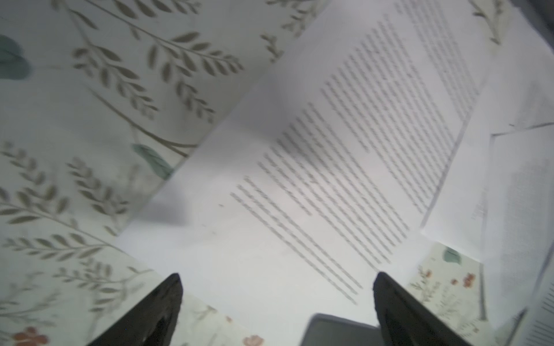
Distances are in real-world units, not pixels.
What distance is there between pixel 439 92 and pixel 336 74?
0.324 ft

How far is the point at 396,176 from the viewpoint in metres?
0.163

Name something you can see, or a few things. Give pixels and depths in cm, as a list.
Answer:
- loose sheet (299, 179): 13.8 cm

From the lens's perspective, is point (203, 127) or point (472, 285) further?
point (472, 285)

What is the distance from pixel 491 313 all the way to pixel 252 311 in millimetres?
292

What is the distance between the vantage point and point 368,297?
17.1 centimetres

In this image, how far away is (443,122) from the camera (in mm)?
169

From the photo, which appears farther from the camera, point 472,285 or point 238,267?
point 472,285

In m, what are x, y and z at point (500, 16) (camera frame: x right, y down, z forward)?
(0.196, -0.129, 0.171)

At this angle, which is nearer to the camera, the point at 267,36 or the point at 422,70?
the point at 267,36

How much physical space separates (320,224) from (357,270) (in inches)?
2.20

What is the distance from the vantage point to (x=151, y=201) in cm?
11.3

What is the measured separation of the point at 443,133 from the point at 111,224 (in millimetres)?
255

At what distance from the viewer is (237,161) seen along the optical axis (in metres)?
0.124

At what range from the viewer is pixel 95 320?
4.45 inches

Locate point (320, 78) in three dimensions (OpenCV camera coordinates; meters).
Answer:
(0.030, -0.061, 0.132)

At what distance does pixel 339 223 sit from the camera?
153mm

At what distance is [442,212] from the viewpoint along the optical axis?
18.4 cm
